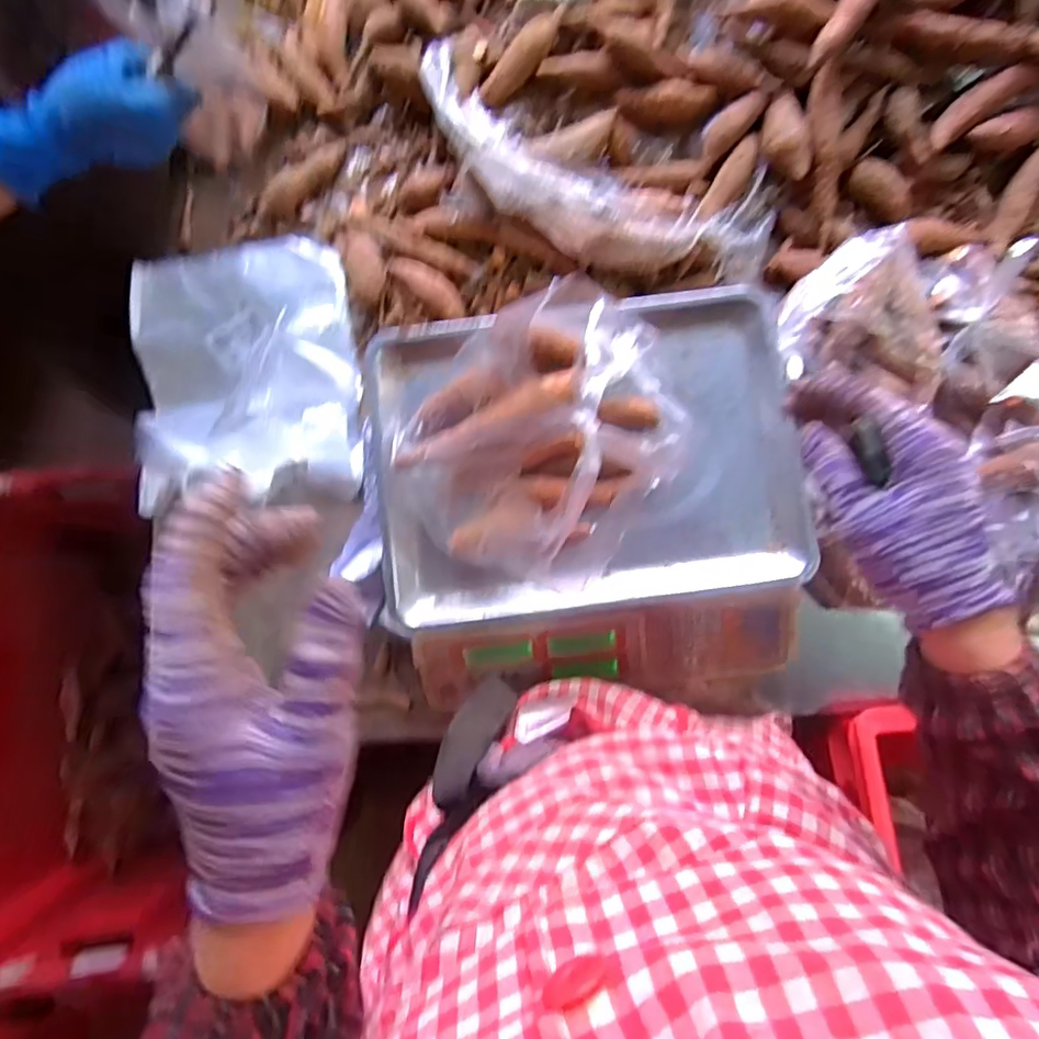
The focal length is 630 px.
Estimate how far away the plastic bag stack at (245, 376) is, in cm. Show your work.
Opposite edges: (259, 241), (261, 498)
True size ≈ 24.9 cm
Size in pixels = √((261 - 259)² + (498 - 241)²) = 257 px
Distance = focal length × true size / size in pixels = 630 × 24.9 / 257 = 61.0 cm
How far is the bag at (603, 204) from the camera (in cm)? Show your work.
Opposite edges: (420, 82), (765, 255)
True size ≈ 36.5 cm
Size in pixels = √((765 - 420)² + (255 - 82)²) = 386 px
Distance = focal length × true size / size in pixels = 630 × 36.5 / 386 = 59.6 cm
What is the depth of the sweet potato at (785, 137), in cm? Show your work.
Opposite edges: (788, 92), (788, 179)
True size ≈ 8.3 cm
Size in pixels = 179 - 92 = 87 px
Distance = focal length × true size / size in pixels = 630 × 8.3 / 87 = 60.1 cm
